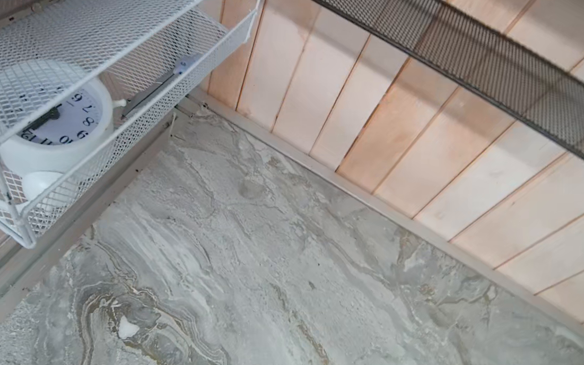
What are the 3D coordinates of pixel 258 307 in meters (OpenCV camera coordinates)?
(-0.041, 0.133, 0.396)

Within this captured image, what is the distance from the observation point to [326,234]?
47.9 cm

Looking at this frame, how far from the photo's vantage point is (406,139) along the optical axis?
18.78 inches

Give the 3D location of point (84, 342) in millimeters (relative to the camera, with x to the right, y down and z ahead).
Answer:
(-202, 145, 321)

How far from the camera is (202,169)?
472 mm

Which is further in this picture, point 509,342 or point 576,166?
point 509,342

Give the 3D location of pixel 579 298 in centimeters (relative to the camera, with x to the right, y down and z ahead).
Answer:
(39.7, 15.3, 53.2)

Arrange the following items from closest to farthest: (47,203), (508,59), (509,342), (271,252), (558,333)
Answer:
1. (47,203)
2. (508,59)
3. (271,252)
4. (509,342)
5. (558,333)

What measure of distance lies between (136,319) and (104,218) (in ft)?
0.38

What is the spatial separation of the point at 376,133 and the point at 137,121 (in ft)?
1.02

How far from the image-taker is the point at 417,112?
0.45 m

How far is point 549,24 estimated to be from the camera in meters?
0.36

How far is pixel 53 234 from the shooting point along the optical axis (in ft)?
1.20

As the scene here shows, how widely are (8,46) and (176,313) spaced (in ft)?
0.87

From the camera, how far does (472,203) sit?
0.50 m

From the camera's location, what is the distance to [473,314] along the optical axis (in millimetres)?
482

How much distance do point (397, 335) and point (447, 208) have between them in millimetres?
185

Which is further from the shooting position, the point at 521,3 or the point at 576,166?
the point at 576,166

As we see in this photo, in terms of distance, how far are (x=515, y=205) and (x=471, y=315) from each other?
0.14 metres

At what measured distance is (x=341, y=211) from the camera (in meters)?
0.51

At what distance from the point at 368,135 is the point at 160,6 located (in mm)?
303

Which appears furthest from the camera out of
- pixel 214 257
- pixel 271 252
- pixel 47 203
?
pixel 271 252

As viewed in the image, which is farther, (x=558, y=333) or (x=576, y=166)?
(x=558, y=333)
